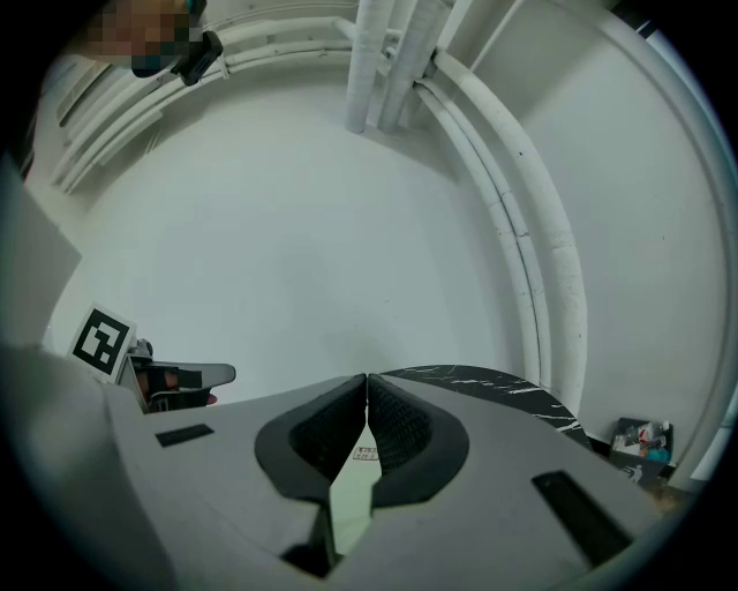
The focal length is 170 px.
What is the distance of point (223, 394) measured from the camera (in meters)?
0.56

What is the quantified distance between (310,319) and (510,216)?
817mm

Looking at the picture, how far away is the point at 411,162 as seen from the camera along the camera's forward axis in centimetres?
80.1

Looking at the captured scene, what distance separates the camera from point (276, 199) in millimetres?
669

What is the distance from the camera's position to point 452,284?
0.78 m

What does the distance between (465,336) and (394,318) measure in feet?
1.23

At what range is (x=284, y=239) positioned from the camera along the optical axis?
66.7 cm

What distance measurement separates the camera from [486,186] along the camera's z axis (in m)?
0.51

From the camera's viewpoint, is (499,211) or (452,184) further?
(452,184)

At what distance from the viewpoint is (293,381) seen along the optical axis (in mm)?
626

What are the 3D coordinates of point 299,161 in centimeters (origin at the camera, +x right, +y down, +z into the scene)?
(-34.3, -64.3, 69.8)

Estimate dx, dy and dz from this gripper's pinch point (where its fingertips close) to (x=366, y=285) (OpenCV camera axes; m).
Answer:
(-0.008, -0.082, 0.604)

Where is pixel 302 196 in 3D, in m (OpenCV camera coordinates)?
(-0.298, -0.427, 0.691)

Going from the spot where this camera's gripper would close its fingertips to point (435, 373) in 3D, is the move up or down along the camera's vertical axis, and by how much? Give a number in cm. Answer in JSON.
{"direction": "down", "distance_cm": 22.4}

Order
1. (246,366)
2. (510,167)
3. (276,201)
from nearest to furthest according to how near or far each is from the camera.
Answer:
1. (510,167)
2. (246,366)
3. (276,201)

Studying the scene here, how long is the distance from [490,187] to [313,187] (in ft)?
2.38

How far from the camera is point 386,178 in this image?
0.77m

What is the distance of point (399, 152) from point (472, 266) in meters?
0.72

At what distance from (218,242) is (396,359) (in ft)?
3.04

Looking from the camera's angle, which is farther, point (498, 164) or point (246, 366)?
point (246, 366)

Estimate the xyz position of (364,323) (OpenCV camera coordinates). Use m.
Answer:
(-0.019, 0.125, 0.697)

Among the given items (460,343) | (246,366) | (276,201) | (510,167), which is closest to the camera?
(510,167)

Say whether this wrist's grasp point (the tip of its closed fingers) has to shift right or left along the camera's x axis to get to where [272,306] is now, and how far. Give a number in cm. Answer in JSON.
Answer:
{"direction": "left", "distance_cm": 37.9}

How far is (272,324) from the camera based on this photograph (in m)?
0.64

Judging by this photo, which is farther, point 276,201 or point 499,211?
point 276,201

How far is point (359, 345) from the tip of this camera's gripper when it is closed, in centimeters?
60.2

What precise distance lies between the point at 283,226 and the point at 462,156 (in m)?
0.80
